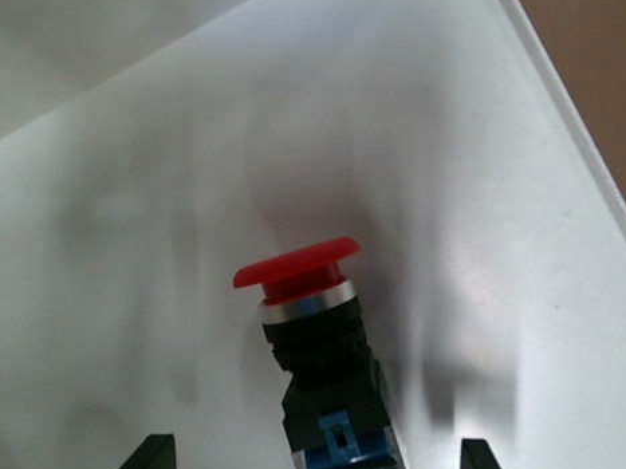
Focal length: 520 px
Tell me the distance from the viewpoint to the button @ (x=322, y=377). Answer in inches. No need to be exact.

6 in

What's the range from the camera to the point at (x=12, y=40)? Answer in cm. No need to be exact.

16 cm

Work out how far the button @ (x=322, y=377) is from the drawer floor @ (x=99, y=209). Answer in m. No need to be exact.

0.10 m

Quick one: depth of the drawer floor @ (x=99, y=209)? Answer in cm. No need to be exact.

19 cm

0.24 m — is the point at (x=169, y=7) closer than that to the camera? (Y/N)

Y

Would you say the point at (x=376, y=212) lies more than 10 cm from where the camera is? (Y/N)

Y

